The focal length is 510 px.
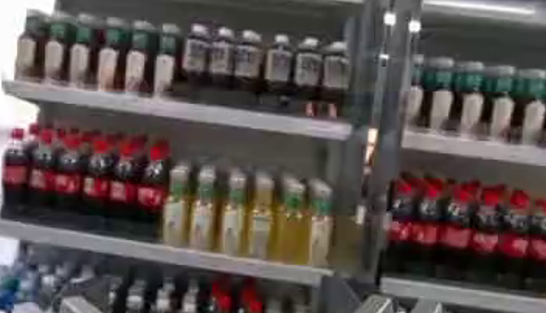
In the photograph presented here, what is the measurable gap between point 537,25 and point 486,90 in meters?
0.203

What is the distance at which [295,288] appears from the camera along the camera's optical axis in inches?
58.45

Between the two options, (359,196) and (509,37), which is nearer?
(359,196)

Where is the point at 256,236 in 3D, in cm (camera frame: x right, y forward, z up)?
(-4.5, 129.2, -20.0)

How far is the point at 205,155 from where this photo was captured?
61.38 inches

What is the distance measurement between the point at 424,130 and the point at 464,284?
38.7 cm

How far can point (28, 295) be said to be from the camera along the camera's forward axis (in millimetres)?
1223

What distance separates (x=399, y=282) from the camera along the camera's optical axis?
50.67 inches

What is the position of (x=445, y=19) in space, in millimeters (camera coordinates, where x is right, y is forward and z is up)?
(433, 1396, 351)

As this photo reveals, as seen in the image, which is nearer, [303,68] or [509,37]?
[303,68]

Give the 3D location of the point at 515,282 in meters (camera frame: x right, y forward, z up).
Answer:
(0.589, 1.368, -0.313)

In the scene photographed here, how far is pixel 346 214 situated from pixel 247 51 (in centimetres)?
47.3

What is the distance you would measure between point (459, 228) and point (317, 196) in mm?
356

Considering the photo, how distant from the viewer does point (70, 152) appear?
4.112 ft

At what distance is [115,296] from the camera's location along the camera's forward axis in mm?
1267

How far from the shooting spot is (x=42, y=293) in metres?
1.221

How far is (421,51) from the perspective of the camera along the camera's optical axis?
157.7cm

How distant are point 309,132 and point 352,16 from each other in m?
0.361

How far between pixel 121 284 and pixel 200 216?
12.80 inches

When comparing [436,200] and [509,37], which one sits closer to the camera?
[436,200]

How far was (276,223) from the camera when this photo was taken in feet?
4.313
